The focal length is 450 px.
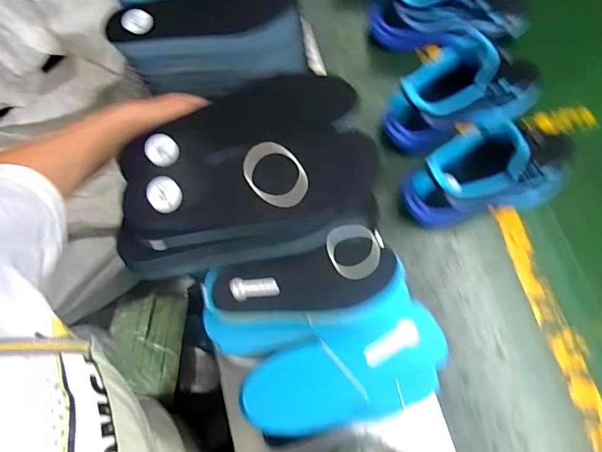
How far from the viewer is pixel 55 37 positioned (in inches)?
26.76

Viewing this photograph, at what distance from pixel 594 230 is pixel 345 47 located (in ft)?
1.487

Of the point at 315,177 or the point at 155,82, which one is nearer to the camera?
the point at 315,177

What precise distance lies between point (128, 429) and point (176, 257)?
0.520ft

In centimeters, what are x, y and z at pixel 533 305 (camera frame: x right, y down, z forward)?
(29.5, 10.0, 57.1)

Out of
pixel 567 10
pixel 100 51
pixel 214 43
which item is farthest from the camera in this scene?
pixel 567 10

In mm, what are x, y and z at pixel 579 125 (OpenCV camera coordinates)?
(409, -147, 663)

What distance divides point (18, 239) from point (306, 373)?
283 millimetres

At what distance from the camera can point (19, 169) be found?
1.343ft

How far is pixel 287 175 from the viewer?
0.391m

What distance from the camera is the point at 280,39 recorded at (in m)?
0.510

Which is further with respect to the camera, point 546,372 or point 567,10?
point 567,10

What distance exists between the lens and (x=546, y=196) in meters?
0.585

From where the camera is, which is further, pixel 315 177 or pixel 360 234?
pixel 360 234

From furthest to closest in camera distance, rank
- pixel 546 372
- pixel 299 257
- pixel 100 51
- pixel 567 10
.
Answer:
1. pixel 567 10
2. pixel 100 51
3. pixel 546 372
4. pixel 299 257

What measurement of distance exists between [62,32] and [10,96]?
142mm

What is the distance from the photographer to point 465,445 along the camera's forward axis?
1.710 ft

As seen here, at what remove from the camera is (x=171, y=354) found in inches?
33.35

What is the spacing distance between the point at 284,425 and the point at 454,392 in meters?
0.223

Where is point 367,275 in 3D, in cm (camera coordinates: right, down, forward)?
(6.2, 4.6, 42.2)

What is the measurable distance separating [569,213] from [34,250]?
0.631 m

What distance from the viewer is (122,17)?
48.8 centimetres

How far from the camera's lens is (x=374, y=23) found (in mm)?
670
